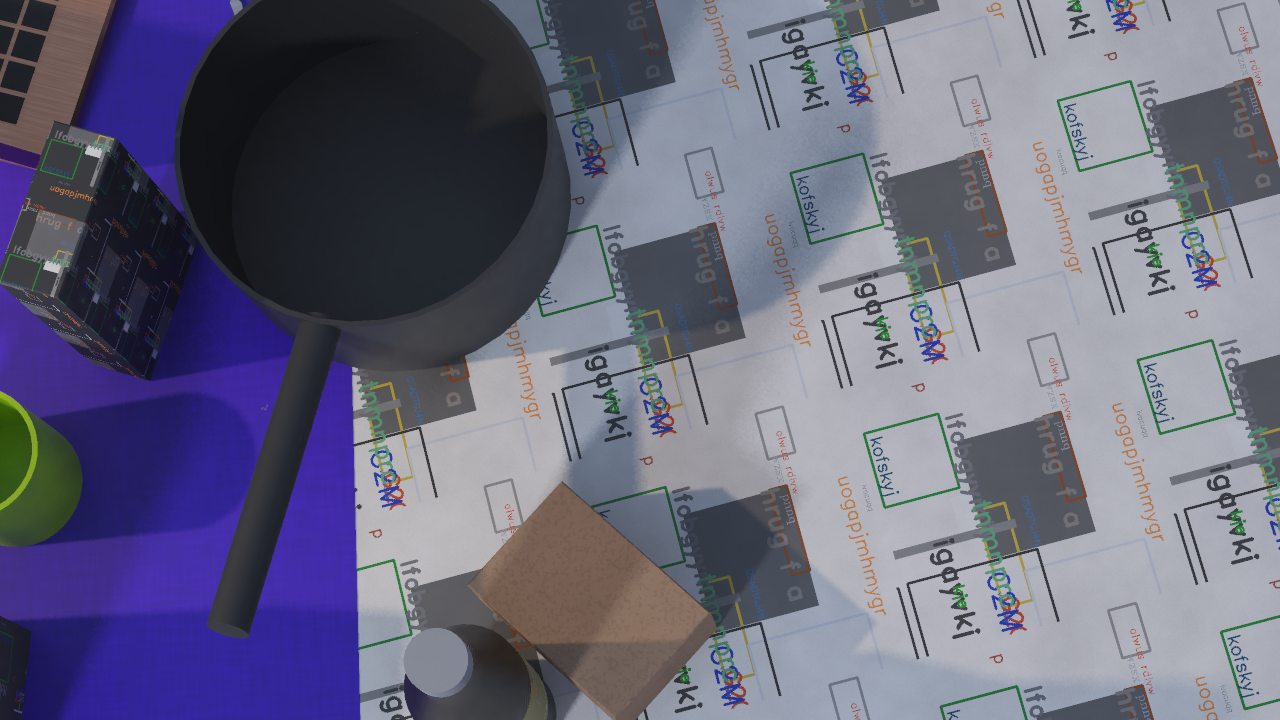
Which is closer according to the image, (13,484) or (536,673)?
(536,673)

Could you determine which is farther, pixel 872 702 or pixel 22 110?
pixel 22 110

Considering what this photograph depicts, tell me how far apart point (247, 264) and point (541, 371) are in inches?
6.95

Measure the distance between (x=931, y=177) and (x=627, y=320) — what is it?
0.185 meters

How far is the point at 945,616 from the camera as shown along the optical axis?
1570 millimetres

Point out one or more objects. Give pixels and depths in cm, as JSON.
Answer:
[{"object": "pot", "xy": [366, 204], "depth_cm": 164.5}]

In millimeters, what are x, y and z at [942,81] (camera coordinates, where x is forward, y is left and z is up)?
(1638, -168, 155)

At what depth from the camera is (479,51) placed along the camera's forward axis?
1646mm

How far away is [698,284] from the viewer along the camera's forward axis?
1.623 m

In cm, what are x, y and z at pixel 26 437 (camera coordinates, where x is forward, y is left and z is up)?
(163.0, 33.9, -4.3)

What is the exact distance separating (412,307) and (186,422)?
5.51 inches

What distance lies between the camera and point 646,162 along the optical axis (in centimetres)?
164.1

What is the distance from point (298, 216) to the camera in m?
1.646

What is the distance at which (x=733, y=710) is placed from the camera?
1.568m

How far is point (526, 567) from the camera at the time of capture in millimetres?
1533

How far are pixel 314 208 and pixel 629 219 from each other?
176 millimetres

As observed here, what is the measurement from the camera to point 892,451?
1.592 m
